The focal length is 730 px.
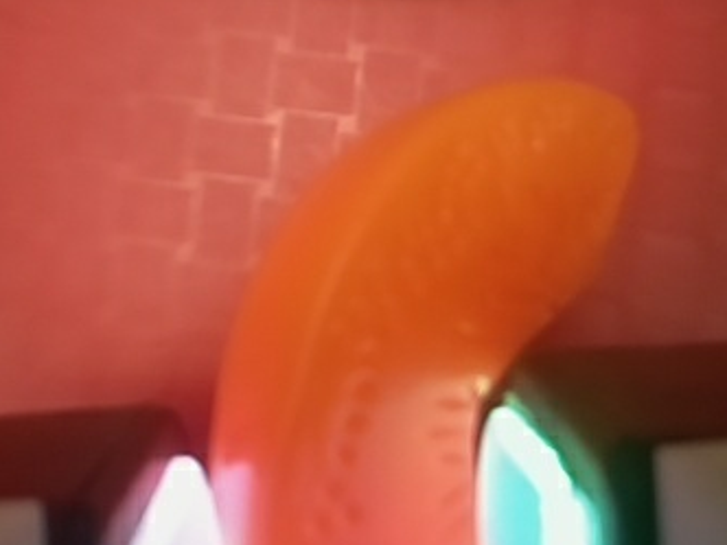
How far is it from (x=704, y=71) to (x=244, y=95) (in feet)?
0.172

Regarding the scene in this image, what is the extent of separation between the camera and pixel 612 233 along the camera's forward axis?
80mm

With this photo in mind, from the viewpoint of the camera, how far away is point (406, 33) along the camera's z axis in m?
0.080

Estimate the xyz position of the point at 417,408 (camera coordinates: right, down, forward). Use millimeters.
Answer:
(5, 13, 69)

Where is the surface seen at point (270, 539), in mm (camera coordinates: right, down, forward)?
(-8, 24, 67)

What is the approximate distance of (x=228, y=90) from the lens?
81 mm

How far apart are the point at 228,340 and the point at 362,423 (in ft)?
0.069

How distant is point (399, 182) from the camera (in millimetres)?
67

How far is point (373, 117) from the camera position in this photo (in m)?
0.080

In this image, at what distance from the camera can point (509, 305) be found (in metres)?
0.071

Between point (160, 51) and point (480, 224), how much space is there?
0.138 ft

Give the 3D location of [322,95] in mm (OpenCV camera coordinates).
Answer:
(-5, -20, 81)

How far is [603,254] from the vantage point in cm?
7.9

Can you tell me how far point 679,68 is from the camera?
80 mm

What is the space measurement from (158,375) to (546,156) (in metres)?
0.048

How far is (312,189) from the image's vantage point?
0.079 m

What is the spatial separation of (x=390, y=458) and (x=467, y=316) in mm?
15

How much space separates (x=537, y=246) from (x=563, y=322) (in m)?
0.013
